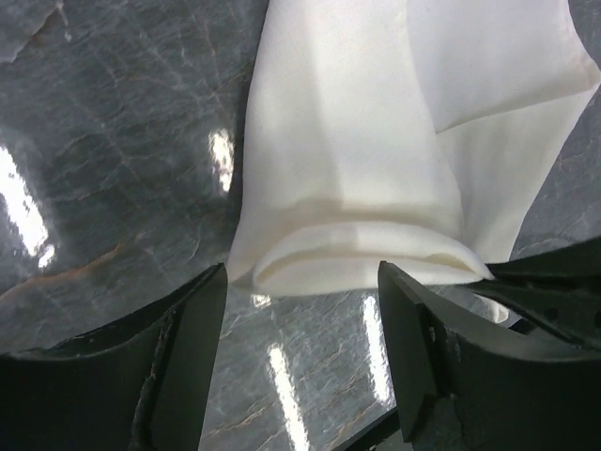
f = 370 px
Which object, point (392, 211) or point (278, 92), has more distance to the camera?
Point (392, 211)
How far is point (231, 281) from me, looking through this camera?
Roughly 18.1 cm
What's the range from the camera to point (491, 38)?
Roughly 23.4 cm
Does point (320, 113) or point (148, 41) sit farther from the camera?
Point (320, 113)
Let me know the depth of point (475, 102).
Roughly 24.1 cm
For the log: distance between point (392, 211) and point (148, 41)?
Roughly 14.9 cm
